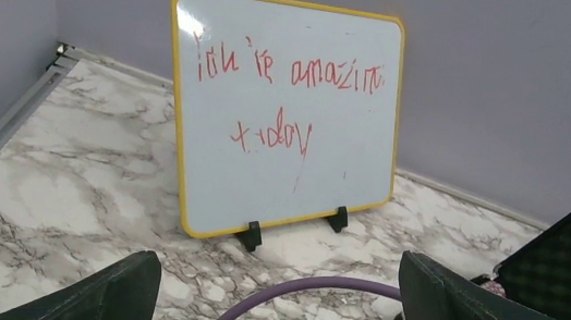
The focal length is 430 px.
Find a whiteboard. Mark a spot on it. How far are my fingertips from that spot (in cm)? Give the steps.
Where the fingertips would meet: at (278, 263), depth ≈ 14.9 cm
Whiteboard: at (288, 84), depth ≈ 53.6 cm
Ahead = object depth - fingertip depth = 53.6 - 14.9 = 38.7 cm
Right of the fingertips ≈ -0.5 cm
Down from the fingertips ≈ -17.5 cm
Straight-line distance = √(ahead² + right² + down²) = √(38.7² + (-0.5)² + (-17.5)²) = 42.5 cm
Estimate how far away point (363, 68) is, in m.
0.597
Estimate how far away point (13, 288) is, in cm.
41.7
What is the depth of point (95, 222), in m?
0.498
